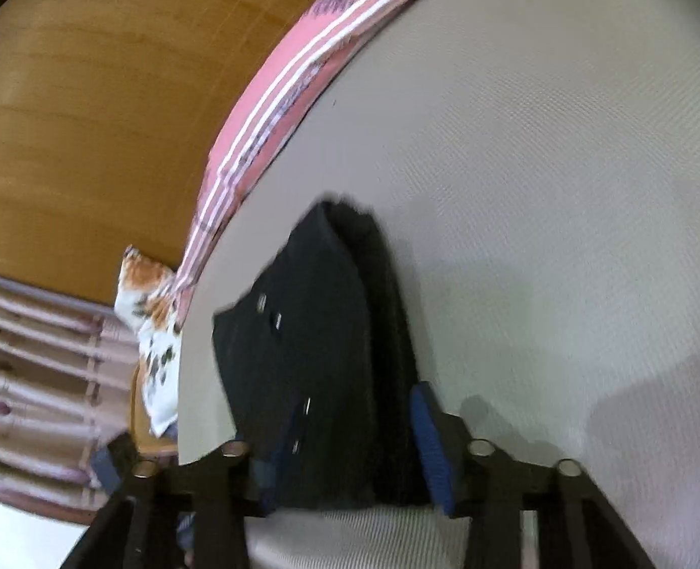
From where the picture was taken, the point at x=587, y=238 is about 11 cm away.
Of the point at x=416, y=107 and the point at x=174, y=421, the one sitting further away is the point at x=174, y=421.
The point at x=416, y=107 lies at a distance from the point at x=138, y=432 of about 130 cm.
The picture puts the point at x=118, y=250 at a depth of 83 cm.
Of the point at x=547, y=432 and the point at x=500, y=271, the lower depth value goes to the point at x=547, y=432.
